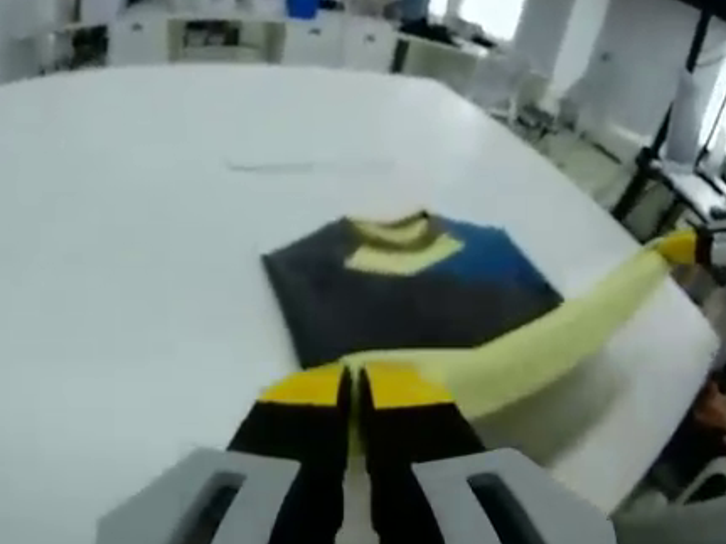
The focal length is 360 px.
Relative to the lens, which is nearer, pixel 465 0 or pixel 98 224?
pixel 98 224

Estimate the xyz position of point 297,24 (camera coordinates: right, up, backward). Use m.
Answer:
(-0.412, 1.543, -1.839)

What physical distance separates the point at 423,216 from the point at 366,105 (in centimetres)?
44.0

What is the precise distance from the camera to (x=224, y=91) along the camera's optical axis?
2.261 feet

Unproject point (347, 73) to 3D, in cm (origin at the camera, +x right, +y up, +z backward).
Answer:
(-4.4, 60.3, -97.5)

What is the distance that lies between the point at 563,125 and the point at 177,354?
144.12 inches

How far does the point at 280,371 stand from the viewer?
28.7cm

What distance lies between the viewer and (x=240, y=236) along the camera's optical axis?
387 millimetres

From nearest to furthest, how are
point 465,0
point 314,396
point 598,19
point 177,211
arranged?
point 314,396 → point 177,211 → point 598,19 → point 465,0

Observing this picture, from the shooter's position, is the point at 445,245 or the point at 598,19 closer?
the point at 445,245

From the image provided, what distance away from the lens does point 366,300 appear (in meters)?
0.355

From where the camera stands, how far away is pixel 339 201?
1.561 feet

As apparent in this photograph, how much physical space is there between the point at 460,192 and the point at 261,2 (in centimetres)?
213.0

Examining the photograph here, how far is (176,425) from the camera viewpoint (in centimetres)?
22.9

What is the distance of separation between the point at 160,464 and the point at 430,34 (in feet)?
9.503

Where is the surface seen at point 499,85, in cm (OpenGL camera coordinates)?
(104.4, 135.8, -227.7)

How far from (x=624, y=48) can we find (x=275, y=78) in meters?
4.544

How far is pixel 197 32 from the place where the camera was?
3292mm

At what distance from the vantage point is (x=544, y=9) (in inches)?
116.27

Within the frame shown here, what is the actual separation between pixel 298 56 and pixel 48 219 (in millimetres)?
2124

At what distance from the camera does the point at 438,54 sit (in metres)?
2.604

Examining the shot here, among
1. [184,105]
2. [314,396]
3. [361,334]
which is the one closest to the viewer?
[314,396]

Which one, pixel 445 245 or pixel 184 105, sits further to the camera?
pixel 184 105
